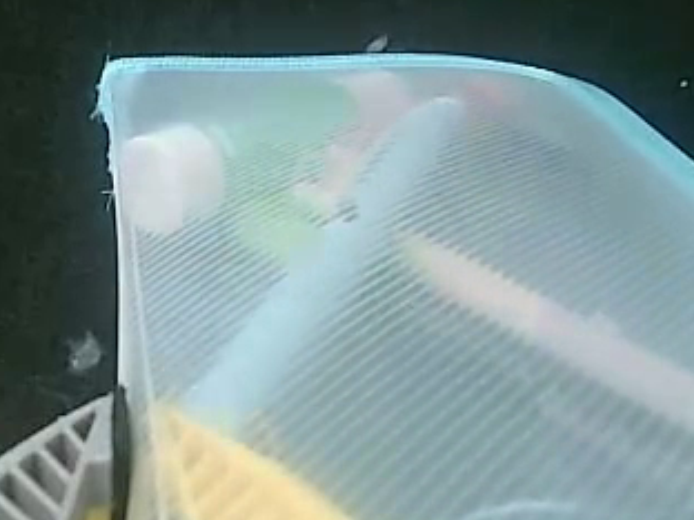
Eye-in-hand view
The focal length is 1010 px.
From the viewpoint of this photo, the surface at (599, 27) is 0.265 metres away.
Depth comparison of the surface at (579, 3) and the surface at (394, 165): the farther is the surface at (579, 3).
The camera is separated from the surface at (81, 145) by 0.245 metres.
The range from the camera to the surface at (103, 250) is 0.243 metres.
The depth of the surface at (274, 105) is 0.234 metres.
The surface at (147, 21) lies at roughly 0.250 metres from the camera.
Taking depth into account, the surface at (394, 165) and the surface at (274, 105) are 0.034 metres apart.
